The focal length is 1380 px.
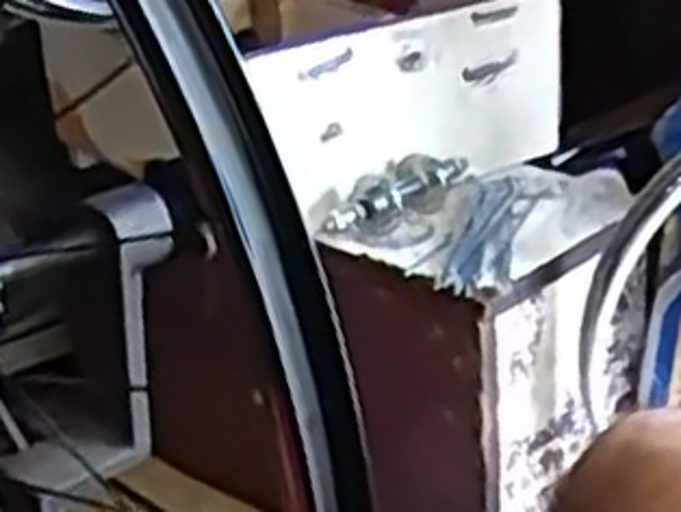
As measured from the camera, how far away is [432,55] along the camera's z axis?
1.126 m

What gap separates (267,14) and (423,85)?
163 mm

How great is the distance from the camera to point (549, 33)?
119.7 centimetres

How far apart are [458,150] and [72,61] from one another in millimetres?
328

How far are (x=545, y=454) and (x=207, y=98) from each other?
741mm

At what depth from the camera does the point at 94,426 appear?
752 mm

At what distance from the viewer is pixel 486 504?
105.7 centimetres

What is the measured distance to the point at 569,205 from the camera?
3.702ft

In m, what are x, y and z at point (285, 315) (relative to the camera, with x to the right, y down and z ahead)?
(-0.017, 0.018, 0.428)

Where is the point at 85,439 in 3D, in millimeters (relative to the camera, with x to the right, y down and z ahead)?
(-133, 96, 752)

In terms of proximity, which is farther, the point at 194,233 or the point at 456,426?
the point at 456,426

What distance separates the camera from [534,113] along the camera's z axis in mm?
1213

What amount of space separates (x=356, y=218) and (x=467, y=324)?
5.75 inches

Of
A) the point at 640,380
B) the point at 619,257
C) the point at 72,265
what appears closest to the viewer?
the point at 72,265

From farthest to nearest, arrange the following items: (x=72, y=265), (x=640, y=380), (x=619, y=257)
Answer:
(x=640, y=380) > (x=619, y=257) > (x=72, y=265)

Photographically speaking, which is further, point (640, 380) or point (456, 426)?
point (640, 380)

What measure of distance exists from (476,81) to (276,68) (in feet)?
0.662

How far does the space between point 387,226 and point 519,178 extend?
0.490ft

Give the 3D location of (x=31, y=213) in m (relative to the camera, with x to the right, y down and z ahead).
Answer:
(-0.308, -0.043, 1.427)

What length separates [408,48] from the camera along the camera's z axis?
1111mm

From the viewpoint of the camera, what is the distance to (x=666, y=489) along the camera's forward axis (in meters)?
0.490

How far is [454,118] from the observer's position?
116.2cm
